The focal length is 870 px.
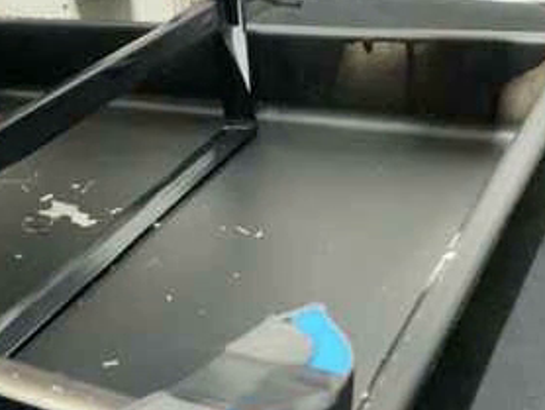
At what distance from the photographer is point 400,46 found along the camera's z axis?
0.408 metres

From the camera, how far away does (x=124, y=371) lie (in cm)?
26.8

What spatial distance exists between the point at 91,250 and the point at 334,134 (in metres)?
0.140

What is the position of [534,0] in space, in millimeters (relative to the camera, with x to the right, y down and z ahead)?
(165, -130, 590)

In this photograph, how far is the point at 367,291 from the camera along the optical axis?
0.298 m

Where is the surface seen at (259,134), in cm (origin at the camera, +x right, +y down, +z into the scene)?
(-0.6, -3.4, 42.6)

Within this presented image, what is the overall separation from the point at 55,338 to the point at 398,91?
0.679ft

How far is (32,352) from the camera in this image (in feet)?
0.921

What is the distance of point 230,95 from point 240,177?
0.060m

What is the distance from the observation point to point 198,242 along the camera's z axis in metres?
0.338

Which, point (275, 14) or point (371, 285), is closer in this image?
point (371, 285)

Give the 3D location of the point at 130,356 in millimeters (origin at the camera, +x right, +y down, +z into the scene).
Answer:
(-45, 48, 275)

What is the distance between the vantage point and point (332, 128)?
42.4 centimetres

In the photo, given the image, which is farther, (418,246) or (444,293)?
(418,246)

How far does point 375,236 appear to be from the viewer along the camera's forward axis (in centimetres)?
33.1

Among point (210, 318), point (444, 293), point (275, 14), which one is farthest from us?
point (275, 14)

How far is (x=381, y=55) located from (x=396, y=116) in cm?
2.9

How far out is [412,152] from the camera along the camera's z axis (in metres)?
0.393

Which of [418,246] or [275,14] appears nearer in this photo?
[418,246]

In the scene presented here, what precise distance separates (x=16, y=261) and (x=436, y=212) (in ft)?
0.538

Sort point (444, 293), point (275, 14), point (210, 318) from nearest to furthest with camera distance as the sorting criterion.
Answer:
point (444, 293)
point (210, 318)
point (275, 14)

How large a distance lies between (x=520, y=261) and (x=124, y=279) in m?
0.139

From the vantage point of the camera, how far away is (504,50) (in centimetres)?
38.8
